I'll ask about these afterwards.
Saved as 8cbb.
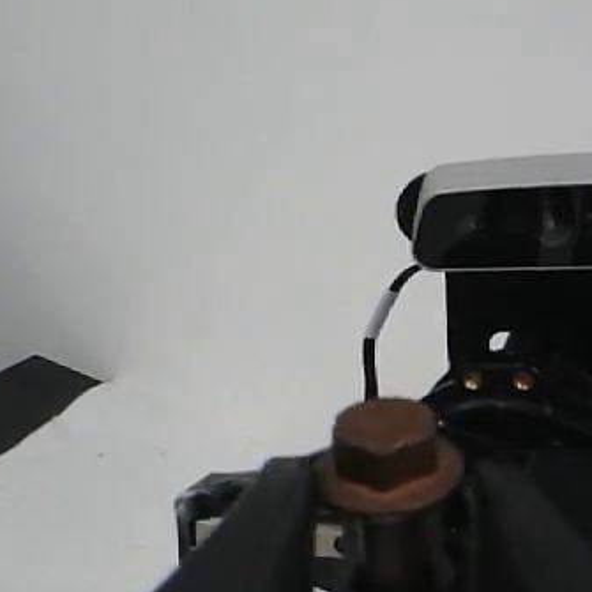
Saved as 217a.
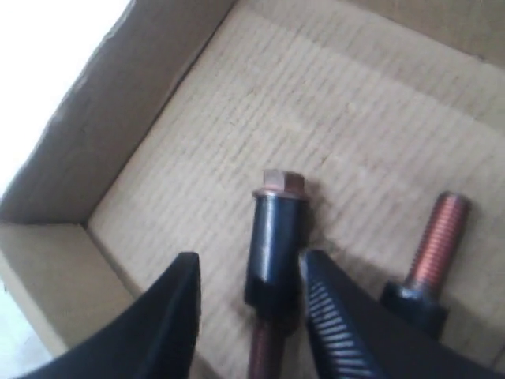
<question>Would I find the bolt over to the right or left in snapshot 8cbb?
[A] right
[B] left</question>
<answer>[A] right</answer>
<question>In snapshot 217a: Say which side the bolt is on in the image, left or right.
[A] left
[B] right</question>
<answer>[B] right</answer>
